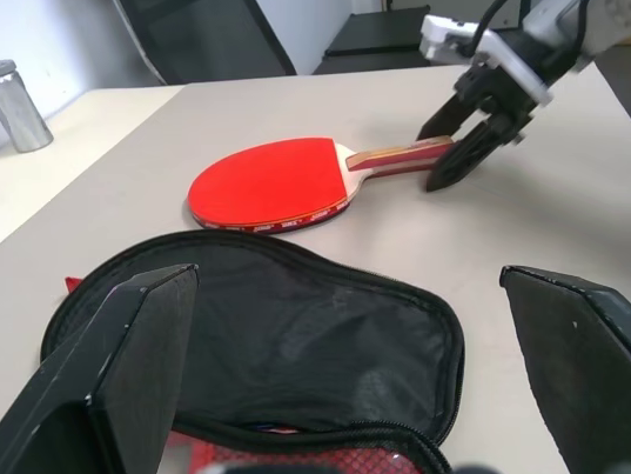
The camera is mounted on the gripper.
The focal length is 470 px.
<question>What depth does the camera see the spot at pixel (396, 372) at, in metres? Digits only.</question>
<answer>0.244</answer>
<question>In the actual world, the spot at pixel (213, 27) is how far from the spot at pixel (616, 308), in metres? Digits only.</question>
<answer>0.925</answer>
<question>Please tell me the depth of the spot at pixel (534, 177) as seen from the camera. I need it in metres. Digits only.</question>
<answer>0.388</answer>
<question>How far away from the viewer does the spot at pixel (616, 308) sit, in metres? Digits only.</question>
<answer>0.072</answer>
